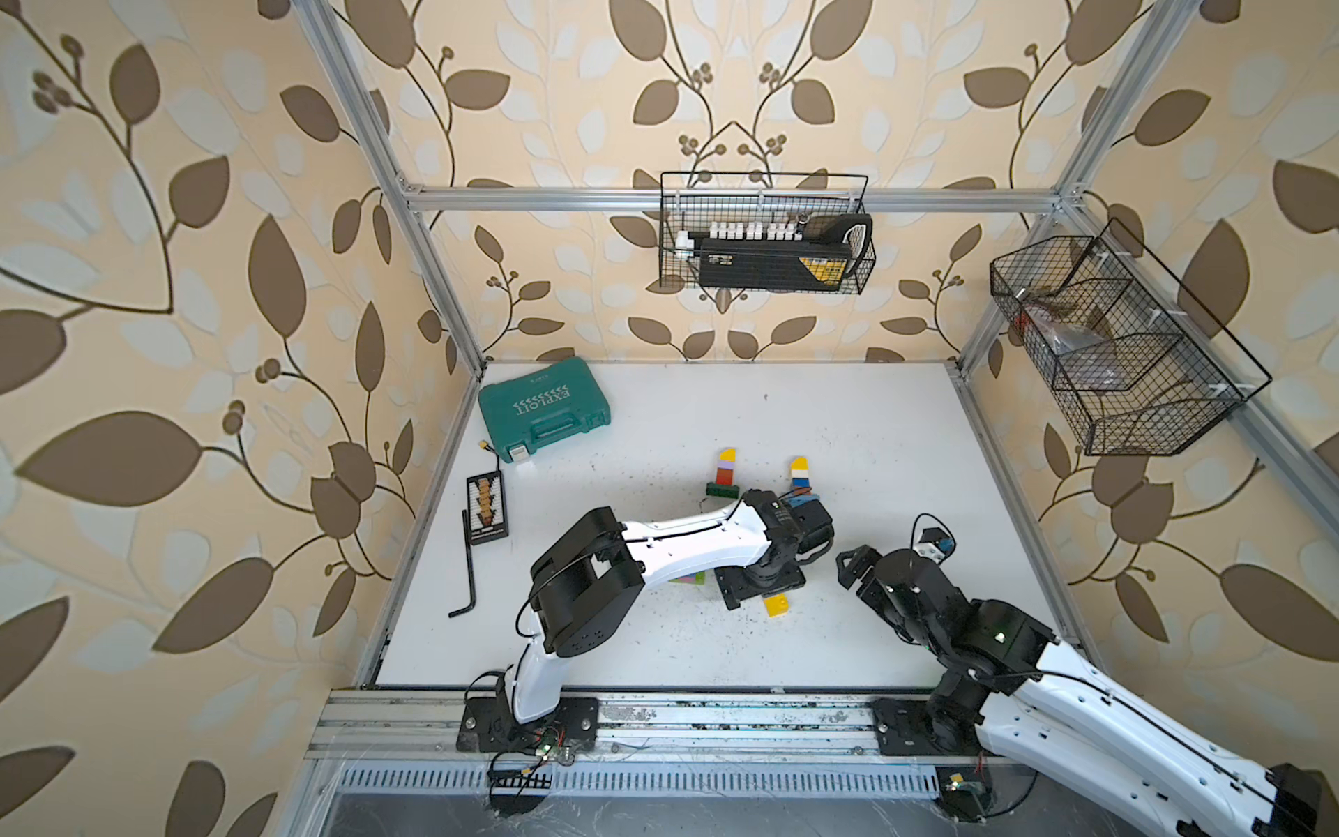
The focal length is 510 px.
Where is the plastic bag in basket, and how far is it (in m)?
(1063, 336), 0.742 m
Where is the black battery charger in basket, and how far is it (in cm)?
(823, 252), 82.8 cm
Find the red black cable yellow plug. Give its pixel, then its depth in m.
(482, 443), 1.077 m
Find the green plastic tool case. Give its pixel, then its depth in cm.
(523, 413), 107.1 cm
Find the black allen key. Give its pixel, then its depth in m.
(465, 516), 0.959 m
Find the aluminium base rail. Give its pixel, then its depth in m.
(381, 743), 0.748 m
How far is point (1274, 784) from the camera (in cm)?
43.1
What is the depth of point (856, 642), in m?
0.848
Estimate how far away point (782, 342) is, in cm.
120.9
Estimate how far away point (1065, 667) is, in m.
0.508
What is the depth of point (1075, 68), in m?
0.786
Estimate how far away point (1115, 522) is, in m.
0.848
